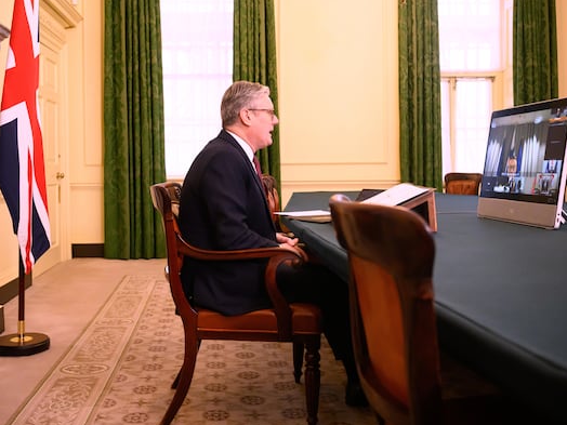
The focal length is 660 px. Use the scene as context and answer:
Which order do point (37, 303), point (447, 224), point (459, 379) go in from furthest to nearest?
point (37, 303) > point (447, 224) > point (459, 379)

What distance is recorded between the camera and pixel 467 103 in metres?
8.04

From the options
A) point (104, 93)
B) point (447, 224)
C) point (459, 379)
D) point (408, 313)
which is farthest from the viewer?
point (104, 93)

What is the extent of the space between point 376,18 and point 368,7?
163mm

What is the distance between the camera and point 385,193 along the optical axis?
99.6 inches

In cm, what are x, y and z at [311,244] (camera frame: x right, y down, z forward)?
(10, 11, 228)

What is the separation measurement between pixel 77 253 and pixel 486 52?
5457 mm

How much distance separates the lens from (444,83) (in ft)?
26.2

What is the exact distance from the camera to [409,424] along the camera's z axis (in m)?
1.20

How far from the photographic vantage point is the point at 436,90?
7.66 m

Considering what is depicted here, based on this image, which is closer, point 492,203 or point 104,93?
point 492,203

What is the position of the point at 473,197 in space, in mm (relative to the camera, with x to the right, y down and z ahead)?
(1261, -101, 4355)

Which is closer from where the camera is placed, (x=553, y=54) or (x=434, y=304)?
(x=434, y=304)

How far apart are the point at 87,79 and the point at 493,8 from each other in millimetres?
4942

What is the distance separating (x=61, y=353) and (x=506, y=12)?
6.67 metres

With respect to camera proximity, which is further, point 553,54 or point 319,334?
point 553,54

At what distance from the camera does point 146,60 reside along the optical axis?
7383 millimetres

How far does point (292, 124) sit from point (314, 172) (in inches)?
24.1

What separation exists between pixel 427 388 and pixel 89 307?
13.8 ft

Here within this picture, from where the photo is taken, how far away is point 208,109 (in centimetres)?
770

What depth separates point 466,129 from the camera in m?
8.00

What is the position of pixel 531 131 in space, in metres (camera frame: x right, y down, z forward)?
(0.88, -0.29, 2.33)

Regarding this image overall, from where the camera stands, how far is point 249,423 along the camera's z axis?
8.58 feet
